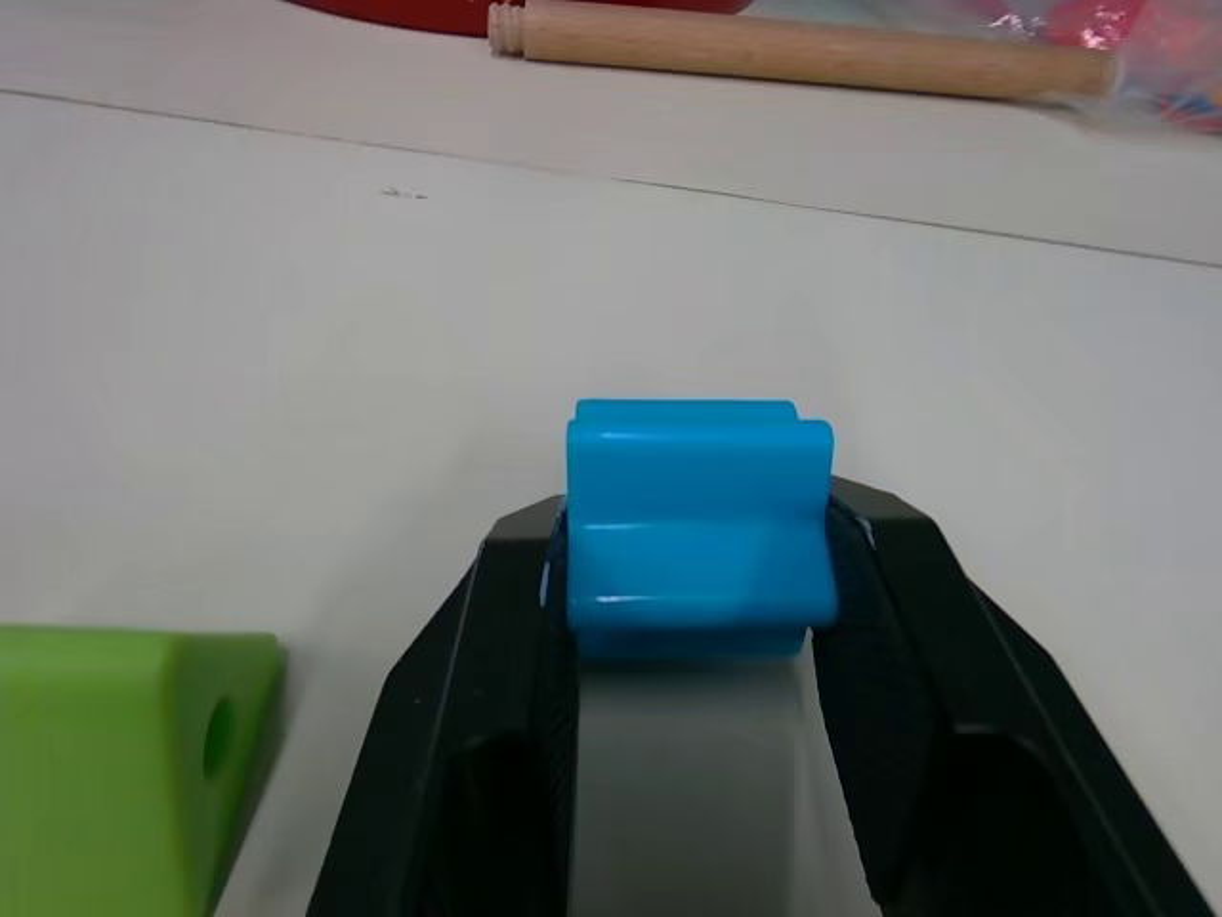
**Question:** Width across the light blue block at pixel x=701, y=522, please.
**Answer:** 0.029 m

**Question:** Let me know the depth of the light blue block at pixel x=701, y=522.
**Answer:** 0.085 m

